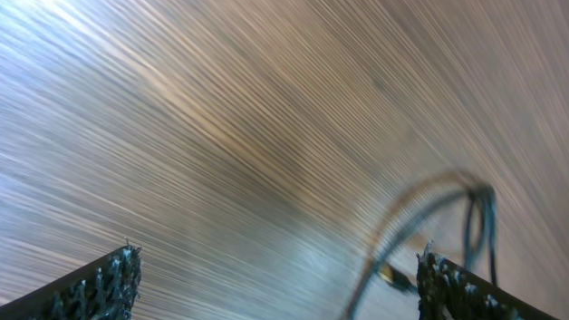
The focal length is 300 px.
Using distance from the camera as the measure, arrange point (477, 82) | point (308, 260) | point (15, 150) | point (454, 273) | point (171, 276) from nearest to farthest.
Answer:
point (454, 273)
point (15, 150)
point (171, 276)
point (308, 260)
point (477, 82)

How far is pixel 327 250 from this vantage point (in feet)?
0.724

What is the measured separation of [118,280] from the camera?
83 millimetres

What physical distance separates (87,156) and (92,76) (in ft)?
0.130

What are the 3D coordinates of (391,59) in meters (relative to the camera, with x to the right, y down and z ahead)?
(0.076, -0.072, 0.209)

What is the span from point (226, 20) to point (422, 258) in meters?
0.253

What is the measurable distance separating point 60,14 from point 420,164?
0.821 feet

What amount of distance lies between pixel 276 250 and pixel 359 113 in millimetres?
111

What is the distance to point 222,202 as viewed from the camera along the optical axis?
0.180 m

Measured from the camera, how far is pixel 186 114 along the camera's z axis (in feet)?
0.529

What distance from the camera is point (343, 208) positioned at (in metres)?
0.218

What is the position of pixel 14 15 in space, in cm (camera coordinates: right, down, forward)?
(-11.6, -6.2, 12.5)

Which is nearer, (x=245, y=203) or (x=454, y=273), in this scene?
(x=454, y=273)

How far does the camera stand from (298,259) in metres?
0.211

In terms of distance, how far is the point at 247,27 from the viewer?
165 millimetres

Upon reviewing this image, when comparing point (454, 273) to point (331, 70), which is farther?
point (331, 70)

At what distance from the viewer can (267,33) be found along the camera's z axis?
170 millimetres

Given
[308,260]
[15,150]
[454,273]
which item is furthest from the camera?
[308,260]

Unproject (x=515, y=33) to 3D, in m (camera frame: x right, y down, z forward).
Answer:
(0.203, -0.111, 0.256)

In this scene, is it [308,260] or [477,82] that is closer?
[308,260]

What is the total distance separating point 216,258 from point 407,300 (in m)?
0.191

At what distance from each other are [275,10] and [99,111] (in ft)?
0.361

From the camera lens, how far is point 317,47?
18.4 cm
